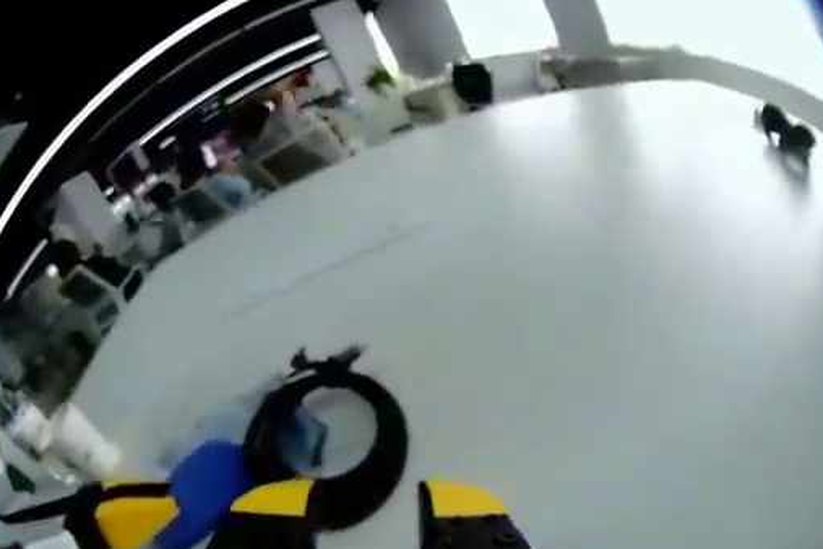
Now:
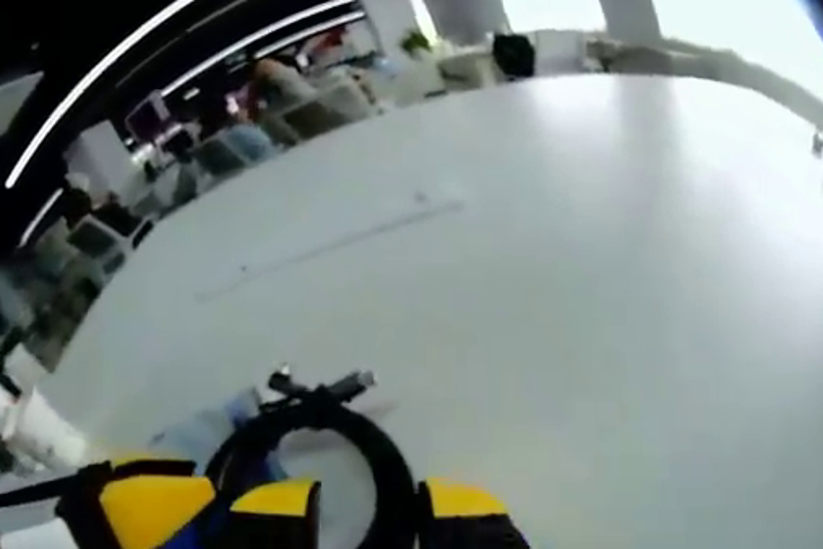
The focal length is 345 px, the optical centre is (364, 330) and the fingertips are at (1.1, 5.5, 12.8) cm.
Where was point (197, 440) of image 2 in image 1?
[232, 418]
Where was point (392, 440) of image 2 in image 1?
[394, 400]
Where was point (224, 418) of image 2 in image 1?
[254, 397]
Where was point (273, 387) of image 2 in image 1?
[294, 365]
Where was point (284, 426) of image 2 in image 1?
[307, 385]
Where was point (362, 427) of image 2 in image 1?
[368, 386]
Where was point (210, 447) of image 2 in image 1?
[244, 421]
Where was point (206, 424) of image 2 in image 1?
[239, 404]
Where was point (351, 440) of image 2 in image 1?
[359, 393]
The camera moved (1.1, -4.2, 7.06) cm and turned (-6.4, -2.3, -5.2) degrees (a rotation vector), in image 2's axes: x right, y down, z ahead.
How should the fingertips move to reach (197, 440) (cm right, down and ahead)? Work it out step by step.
In image 1: (232, 418)
Lens distortion: too large to triangulate
Depth by eye ≈ 19.2 cm
Right of the camera ≈ -10.6 cm
Down from the camera ≈ 7.0 cm
Offset = (right, down, depth) - fingertips = (-10.6, 7.0, 19.2) - (1.1, 5.5, 12.8) = (-11.7, 1.5, 6.4) cm
Between the fingers? no
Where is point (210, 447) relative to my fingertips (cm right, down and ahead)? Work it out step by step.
In image 1: (244, 421)
Lens distortion: too large to triangulate
Depth by eye ≈ 18.5 cm
Right of the camera ≈ -9.3 cm
Down from the camera ≈ 7.1 cm
Offset = (right, down, depth) - fingertips = (-9.3, 7.1, 18.5) - (1.1, 5.5, 12.8) = (-10.4, 1.6, 5.7) cm
Between the fingers? no
